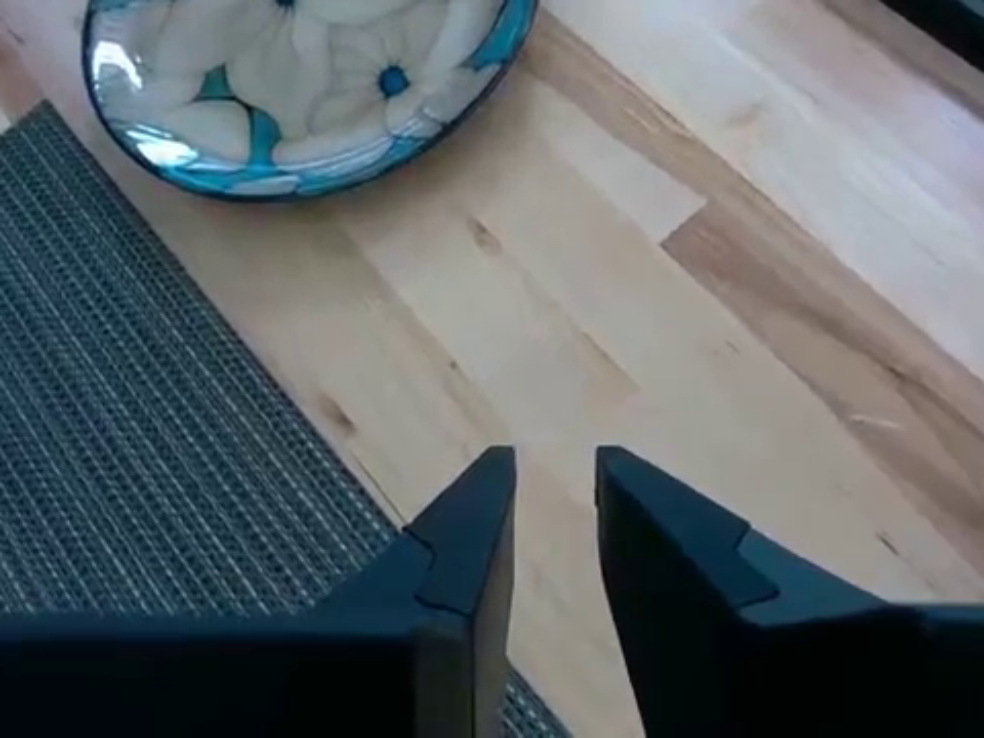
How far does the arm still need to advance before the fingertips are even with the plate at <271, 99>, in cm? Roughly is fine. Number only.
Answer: 23
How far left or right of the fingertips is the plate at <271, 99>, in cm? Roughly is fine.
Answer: 12 to the left
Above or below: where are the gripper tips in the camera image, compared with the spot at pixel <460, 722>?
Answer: above
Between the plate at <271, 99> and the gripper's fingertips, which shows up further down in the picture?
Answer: the gripper's fingertips
